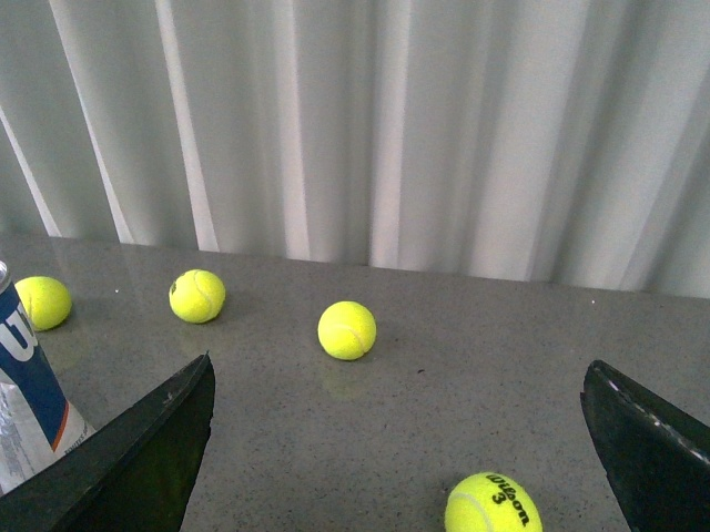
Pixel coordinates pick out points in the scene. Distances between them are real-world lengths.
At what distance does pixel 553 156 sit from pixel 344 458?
1.502 feet

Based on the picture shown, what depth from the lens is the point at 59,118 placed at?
663 mm

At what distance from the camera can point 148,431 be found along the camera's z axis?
74 mm

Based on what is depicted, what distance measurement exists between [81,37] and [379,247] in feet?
1.611

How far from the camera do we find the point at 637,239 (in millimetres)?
623

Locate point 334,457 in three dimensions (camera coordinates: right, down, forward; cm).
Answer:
(-1.9, 17.1, 40.4)

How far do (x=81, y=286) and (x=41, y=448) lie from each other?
0.413 m

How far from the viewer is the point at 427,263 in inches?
27.57

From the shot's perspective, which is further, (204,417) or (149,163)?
(149,163)

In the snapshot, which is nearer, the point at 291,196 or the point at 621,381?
the point at 621,381

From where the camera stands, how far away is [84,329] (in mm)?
554

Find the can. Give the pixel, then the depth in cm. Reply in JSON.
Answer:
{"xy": [28, 378], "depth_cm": 27.1}

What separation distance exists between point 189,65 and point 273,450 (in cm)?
48.2

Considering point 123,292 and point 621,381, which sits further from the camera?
point 123,292

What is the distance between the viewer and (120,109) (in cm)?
62.4

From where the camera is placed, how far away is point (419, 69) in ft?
1.783

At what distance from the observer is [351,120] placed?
0.603m

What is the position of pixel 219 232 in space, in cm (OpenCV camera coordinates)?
(-21.6, -6.2, 70.0)
